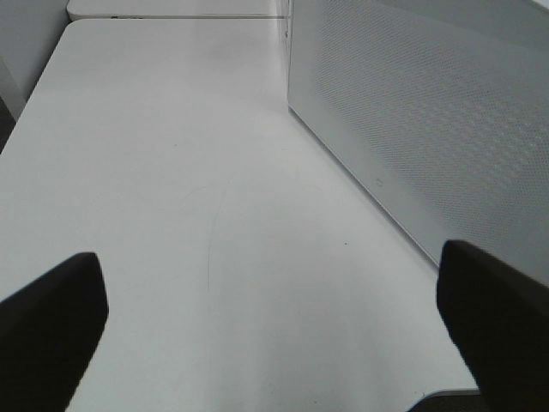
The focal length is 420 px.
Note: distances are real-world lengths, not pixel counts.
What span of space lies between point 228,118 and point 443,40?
0.985 feet

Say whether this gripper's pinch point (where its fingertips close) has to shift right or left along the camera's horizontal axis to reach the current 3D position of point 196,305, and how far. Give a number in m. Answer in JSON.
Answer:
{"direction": "left", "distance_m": 0.069}

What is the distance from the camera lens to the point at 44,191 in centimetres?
46.4

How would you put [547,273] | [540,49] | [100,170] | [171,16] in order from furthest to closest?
[171,16], [100,170], [547,273], [540,49]

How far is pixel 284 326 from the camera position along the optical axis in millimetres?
367

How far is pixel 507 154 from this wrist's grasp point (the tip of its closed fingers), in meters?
0.237

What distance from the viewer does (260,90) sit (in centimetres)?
58.3

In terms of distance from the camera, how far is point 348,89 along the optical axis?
422mm

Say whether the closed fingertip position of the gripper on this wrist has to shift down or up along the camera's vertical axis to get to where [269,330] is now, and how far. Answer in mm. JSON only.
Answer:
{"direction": "down", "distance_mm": 91}

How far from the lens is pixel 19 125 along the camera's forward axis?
1.747 feet

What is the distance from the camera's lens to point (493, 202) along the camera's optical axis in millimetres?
314

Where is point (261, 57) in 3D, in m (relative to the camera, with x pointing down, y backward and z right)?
(-0.193, -0.634, -0.018)

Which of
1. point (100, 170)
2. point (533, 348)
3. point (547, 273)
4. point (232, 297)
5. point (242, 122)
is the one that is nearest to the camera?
point (533, 348)

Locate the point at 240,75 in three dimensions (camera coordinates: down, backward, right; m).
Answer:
(-0.158, -0.604, -0.046)

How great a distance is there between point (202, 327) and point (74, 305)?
0.277 m

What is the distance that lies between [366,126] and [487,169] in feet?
0.441

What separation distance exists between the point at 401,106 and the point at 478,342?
0.289 metres

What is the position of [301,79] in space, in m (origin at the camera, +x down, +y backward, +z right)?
(-0.126, -0.497, 0.034)

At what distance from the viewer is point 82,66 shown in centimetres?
61.6

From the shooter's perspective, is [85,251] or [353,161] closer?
[85,251]

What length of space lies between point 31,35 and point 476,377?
689 mm

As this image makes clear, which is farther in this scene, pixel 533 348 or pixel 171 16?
pixel 171 16

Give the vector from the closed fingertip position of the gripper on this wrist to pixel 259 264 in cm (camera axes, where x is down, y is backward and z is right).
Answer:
(4.3, -28.5, -1.3)

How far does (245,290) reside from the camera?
389mm

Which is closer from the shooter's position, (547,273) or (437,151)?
(547,273)

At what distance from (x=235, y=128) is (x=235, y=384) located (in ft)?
0.992

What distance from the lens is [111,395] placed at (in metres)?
0.331
